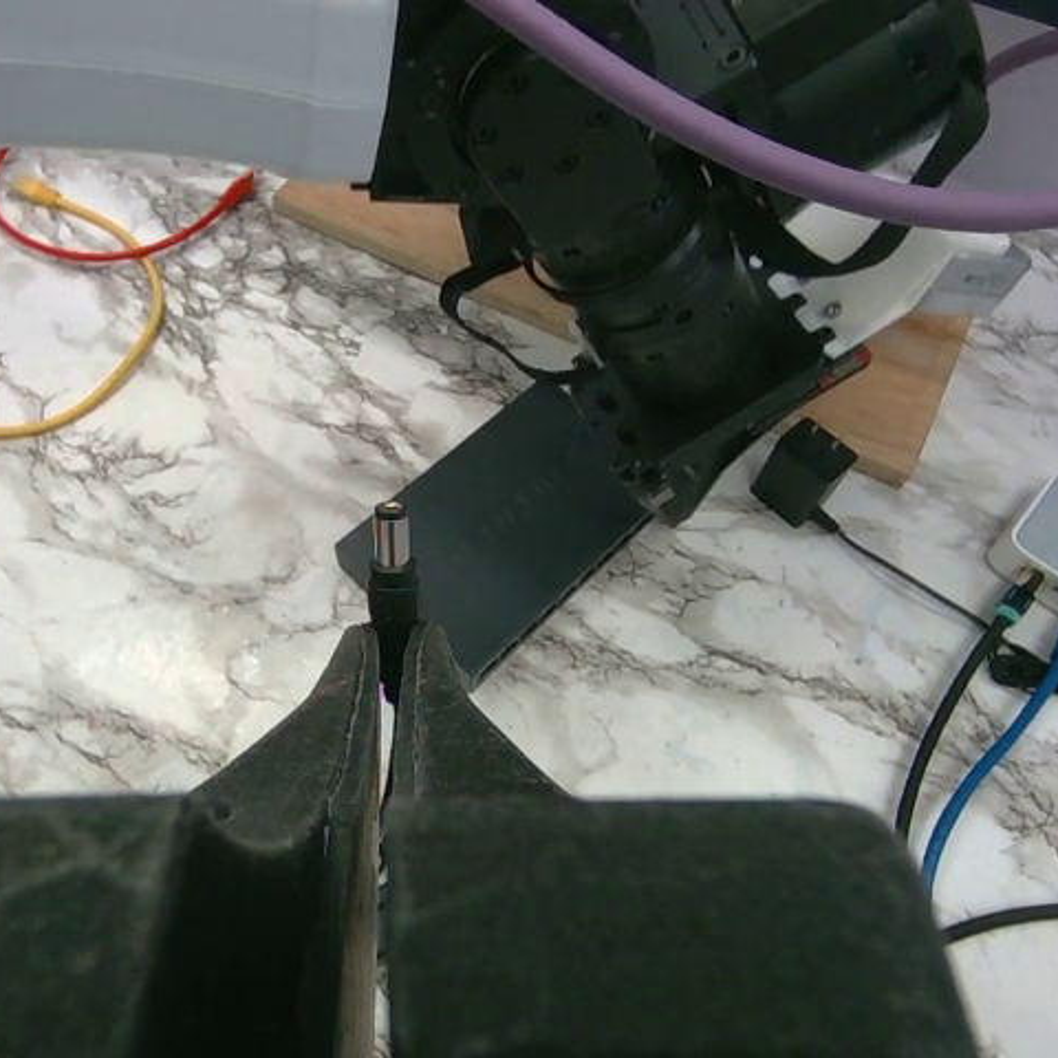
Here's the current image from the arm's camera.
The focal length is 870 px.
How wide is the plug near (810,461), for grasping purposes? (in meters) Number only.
0.035
